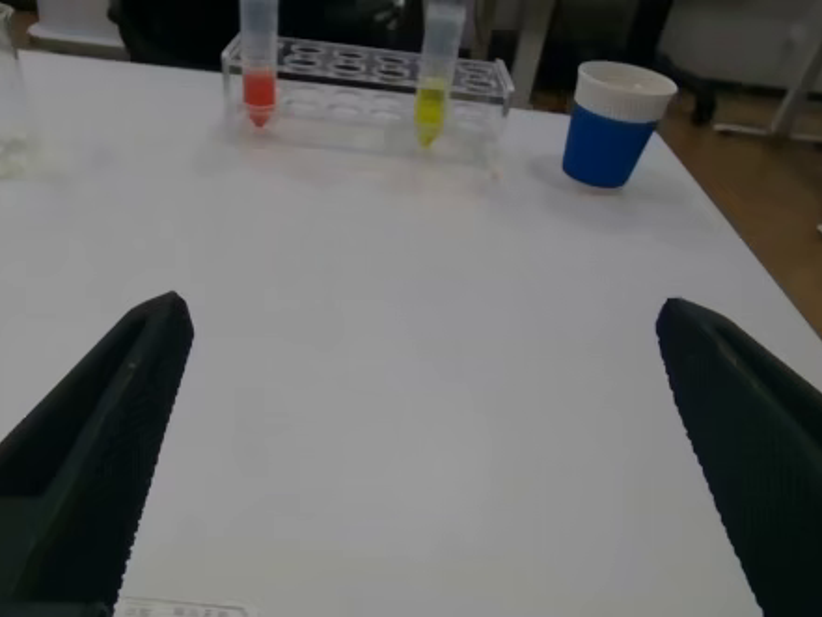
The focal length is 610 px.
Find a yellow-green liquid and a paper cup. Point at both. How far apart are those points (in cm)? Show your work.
Yellow-green liquid: at (431, 92), depth ≈ 50.6 cm
Paper cup: at (621, 92), depth ≈ 45.5 cm
Gap in the image plane ≈ 14.1 cm
Depth gap = 50.6 − 45.5 = 5.1 cm
Straight-line distance = √(gap in the image plane² + depth gap²) = √(14.1² + 5.1²) = 15.0 cm
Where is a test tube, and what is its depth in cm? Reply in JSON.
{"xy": [258, 94], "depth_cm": 50.7}
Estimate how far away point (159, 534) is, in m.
0.24
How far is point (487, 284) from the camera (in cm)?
40.0
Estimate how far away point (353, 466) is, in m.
0.28
